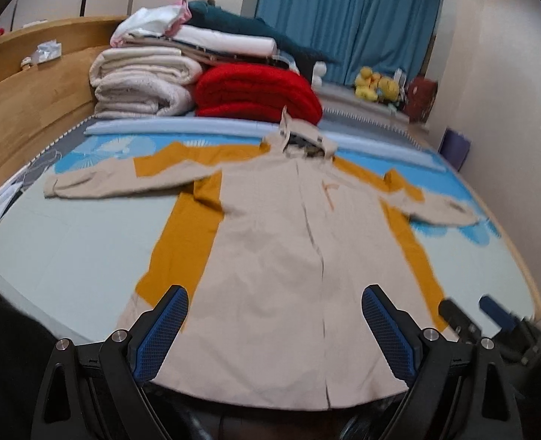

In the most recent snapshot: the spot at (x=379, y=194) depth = 64 centimetres.
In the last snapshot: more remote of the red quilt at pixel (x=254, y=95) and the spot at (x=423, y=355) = The red quilt at pixel (x=254, y=95).
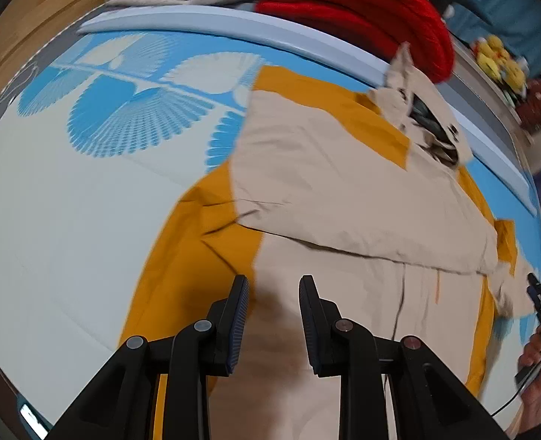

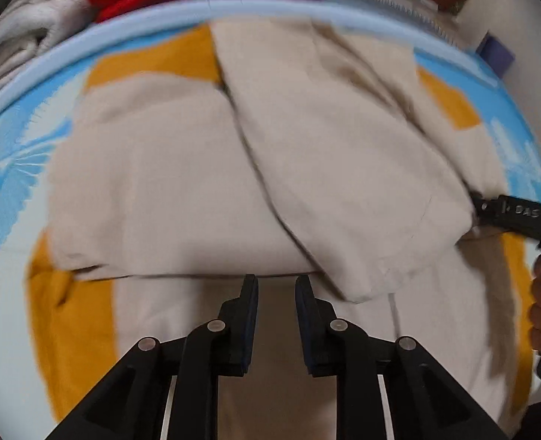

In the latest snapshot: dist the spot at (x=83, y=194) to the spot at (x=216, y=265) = 12 centimetres.
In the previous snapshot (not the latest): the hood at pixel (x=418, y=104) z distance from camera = 35 centimetres.
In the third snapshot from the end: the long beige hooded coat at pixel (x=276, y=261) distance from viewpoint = 38 centimetres.
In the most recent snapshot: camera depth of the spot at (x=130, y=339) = 13 centimetres.
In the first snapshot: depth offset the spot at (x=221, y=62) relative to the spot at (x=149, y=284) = 54 centimetres.
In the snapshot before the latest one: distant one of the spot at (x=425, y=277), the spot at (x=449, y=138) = The spot at (x=449, y=138).
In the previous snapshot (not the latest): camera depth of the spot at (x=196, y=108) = 29 centimetres.
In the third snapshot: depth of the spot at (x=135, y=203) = 15 centimetres.
